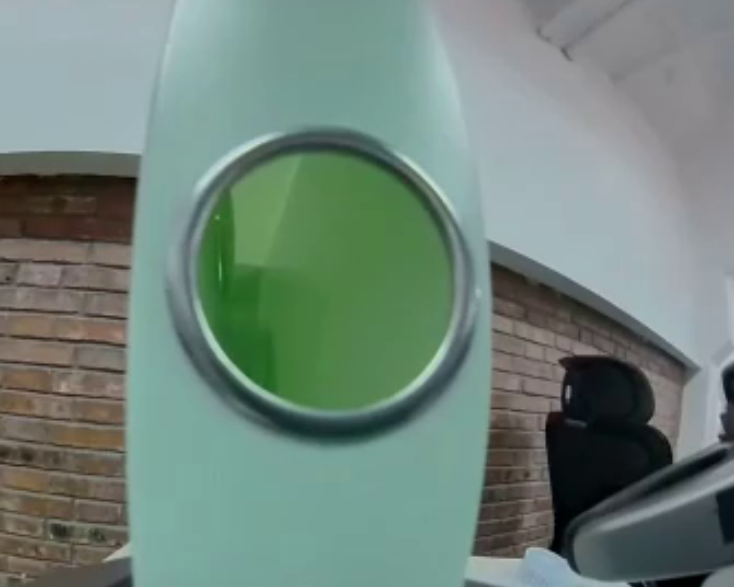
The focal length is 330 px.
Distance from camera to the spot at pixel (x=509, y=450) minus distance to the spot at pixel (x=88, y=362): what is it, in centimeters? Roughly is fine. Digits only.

50

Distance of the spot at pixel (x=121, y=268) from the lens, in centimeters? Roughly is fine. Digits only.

59

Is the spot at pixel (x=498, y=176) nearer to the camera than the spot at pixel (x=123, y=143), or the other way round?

spot at pixel (x=123, y=143)

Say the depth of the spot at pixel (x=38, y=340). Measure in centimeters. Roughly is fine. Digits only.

47

